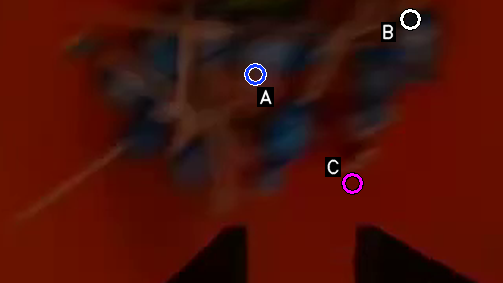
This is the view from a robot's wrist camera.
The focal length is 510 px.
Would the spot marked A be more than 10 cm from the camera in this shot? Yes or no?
Yes
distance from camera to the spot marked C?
21.4 cm
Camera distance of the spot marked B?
18.1 cm
